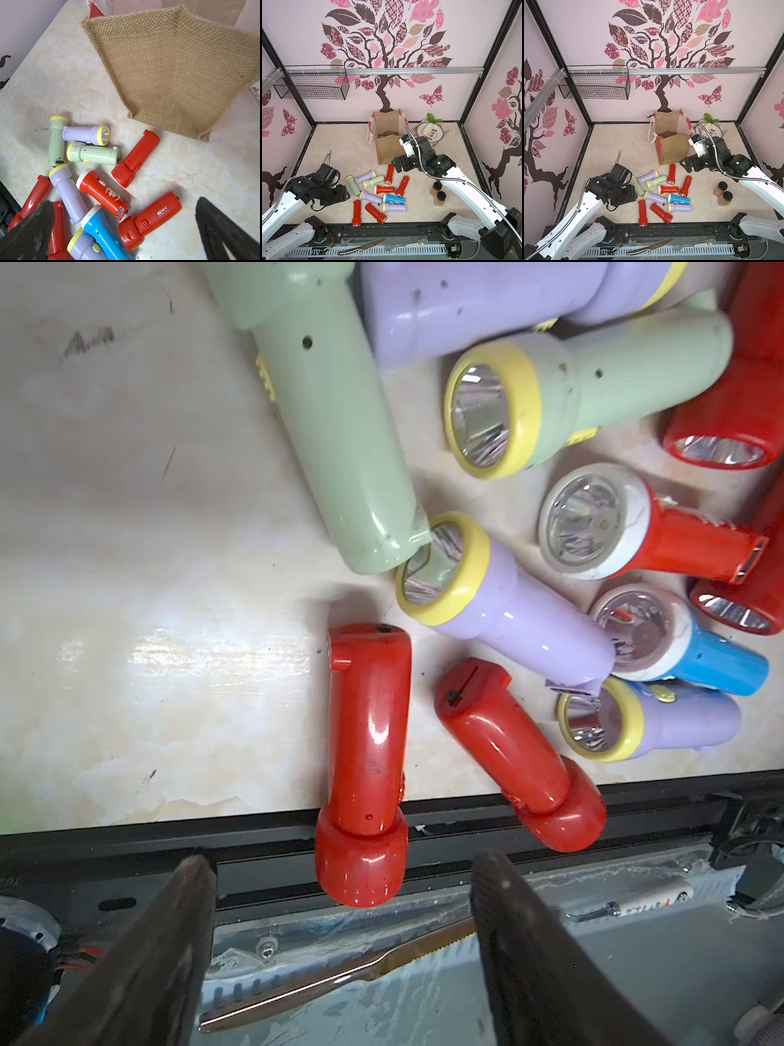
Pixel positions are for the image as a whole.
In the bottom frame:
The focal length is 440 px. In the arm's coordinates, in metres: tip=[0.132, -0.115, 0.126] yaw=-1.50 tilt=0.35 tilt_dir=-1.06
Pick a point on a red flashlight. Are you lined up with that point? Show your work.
Red flashlight: pixel (366, 723)
Spot straight below the gripper: (258, 674)
Error right in the picture ≈ 0.040 m
Error up in the picture ≈ -0.012 m
Picture right, in the arm's axes = (cos(yaw), sin(yaw)) = (cos(-1.50), sin(-1.50)) = (0.071, -0.997)
Picture up, in the arm's axes = (-sin(yaw), cos(yaw)) = (0.997, 0.071)
Move = error right × picture right + error up × picture up = 0.040 × (0.071, -0.997) + (-0.012) × (0.997, 0.071) = (-0.009, -0.041) m
Goal = tip + move = (0.132, -0.115) + (-0.009, -0.041) = (0.123, -0.156) m
Distance to move = √((-0.009)² + (-0.041)²) = 0.042 m
Lined up (within 0.02 m)? 0.042 ≥ 0.02, so no
